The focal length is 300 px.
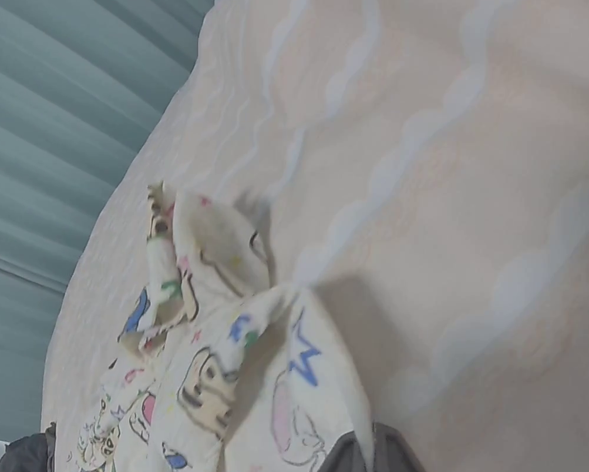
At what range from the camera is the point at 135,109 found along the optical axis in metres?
1.263

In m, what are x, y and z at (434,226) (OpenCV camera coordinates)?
(0.052, -0.005, 0.105)

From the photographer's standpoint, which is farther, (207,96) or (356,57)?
(207,96)

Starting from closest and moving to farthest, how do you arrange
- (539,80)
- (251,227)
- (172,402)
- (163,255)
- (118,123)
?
(539,80)
(172,402)
(163,255)
(251,227)
(118,123)

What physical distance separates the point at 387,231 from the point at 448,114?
60 mm

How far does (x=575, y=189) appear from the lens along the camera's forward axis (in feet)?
0.233

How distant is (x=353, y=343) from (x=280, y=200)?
0.103 meters

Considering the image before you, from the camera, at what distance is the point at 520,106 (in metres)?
0.095

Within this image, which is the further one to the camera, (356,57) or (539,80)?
(356,57)

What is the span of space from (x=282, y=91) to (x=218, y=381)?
191 millimetres

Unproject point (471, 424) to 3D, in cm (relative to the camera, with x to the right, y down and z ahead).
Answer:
(4.8, 5.3, 6.6)

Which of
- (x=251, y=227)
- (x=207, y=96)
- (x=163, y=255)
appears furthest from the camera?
(x=207, y=96)

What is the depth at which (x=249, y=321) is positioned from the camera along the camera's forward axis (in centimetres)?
10.4

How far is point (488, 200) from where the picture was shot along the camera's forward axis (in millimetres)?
92

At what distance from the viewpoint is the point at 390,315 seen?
0.334ft

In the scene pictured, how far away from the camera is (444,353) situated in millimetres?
81

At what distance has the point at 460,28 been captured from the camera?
113 millimetres

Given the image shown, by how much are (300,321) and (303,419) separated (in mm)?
33

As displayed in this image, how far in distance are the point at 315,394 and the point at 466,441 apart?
1.88 inches

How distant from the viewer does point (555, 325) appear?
6.2cm

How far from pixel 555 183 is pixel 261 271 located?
0.464 ft

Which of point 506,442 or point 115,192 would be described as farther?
point 115,192

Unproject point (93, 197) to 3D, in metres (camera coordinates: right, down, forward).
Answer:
(-0.957, -0.195, 1.352)
